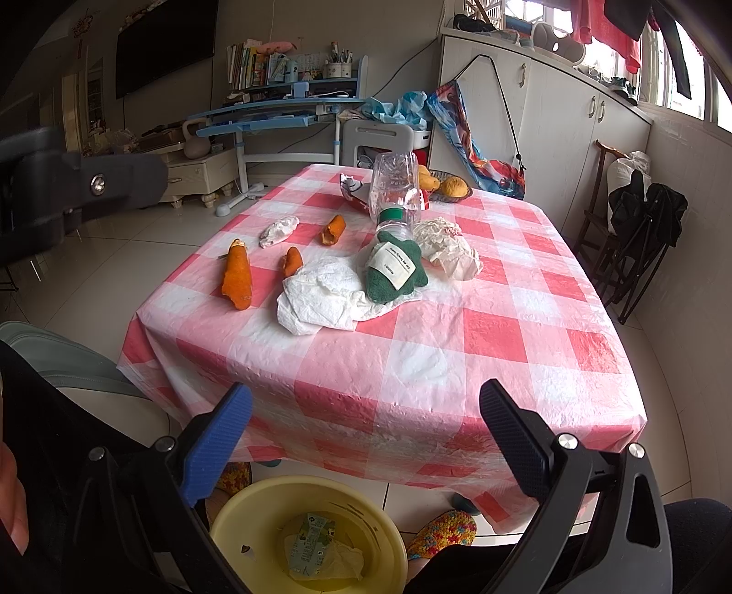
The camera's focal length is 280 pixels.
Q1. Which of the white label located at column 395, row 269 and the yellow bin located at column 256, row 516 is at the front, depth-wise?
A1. The white label

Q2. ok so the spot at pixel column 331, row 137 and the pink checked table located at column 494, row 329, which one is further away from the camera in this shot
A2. The spot at pixel column 331, row 137

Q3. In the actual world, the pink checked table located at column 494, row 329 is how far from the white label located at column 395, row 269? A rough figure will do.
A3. 102 millimeters

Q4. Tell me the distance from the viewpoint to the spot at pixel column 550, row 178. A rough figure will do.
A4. 1085 millimeters

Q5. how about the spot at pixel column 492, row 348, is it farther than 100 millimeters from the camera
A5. Yes

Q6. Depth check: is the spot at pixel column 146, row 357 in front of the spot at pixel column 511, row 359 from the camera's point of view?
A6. No

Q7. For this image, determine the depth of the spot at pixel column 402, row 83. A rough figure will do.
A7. 1128 millimeters

